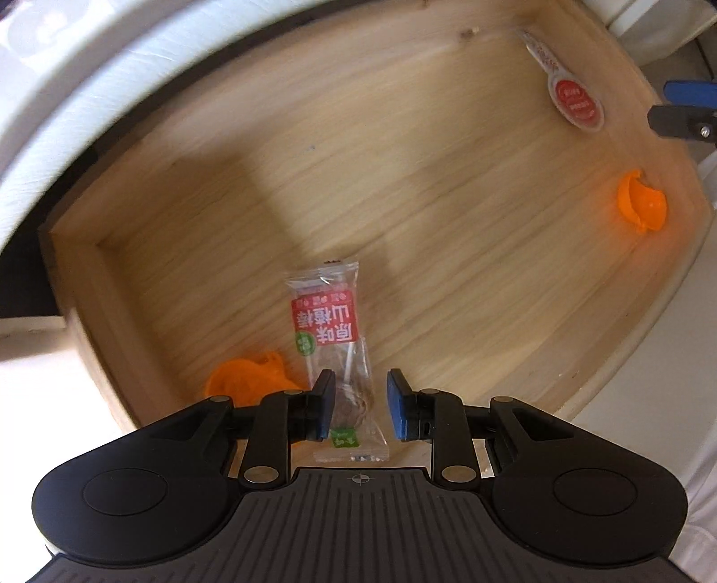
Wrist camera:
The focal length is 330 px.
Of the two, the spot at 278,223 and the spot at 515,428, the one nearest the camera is the spot at 515,428.
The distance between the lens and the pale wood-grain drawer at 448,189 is 7.3 inches.
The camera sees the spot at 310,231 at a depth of 7.1 inches.
